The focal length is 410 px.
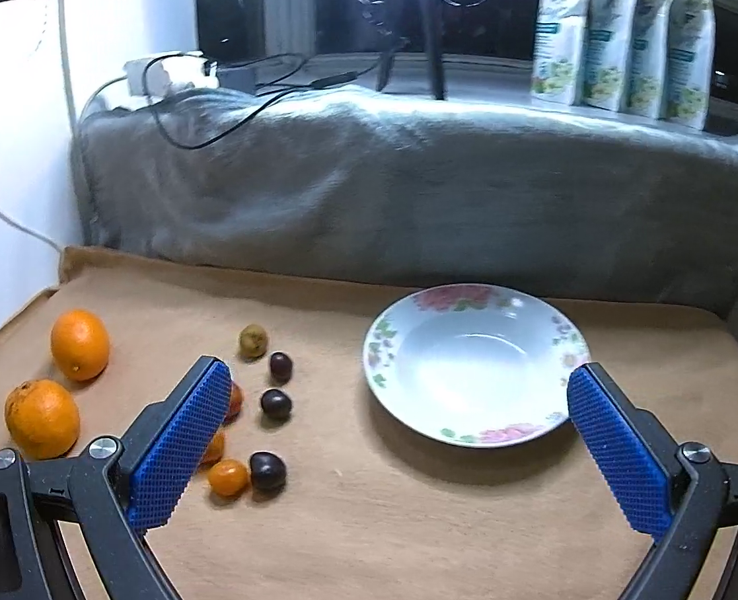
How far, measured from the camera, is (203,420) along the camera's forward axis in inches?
3.76

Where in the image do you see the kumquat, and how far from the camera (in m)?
(228, 476), 0.249 m

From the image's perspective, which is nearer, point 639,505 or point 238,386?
point 639,505

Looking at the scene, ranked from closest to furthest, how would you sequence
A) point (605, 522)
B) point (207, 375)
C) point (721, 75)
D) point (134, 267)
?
point (207, 375)
point (605, 522)
point (134, 267)
point (721, 75)

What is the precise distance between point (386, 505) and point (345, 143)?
28.7 centimetres

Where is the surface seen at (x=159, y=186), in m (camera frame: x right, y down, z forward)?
(-0.244, -0.124, 0.412)

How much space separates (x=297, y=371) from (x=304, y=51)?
3.210 feet

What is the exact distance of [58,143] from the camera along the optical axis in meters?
0.401

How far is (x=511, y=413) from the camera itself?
286mm

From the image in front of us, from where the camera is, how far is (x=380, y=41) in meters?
0.386

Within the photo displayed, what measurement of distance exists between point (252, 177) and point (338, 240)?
10.6 centimetres

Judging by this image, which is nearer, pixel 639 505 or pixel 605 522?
pixel 639 505

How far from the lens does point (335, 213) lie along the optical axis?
0.362m

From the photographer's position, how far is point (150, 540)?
0.713 ft

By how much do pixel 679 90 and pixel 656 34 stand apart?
0.085 m

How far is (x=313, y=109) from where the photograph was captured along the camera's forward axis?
33.8 centimetres

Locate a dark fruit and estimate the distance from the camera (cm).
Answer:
(265, 471), 25.3 cm

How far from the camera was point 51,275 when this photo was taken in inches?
17.27

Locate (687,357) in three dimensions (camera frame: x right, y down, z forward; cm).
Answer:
(30.4, 6.7, 30.3)
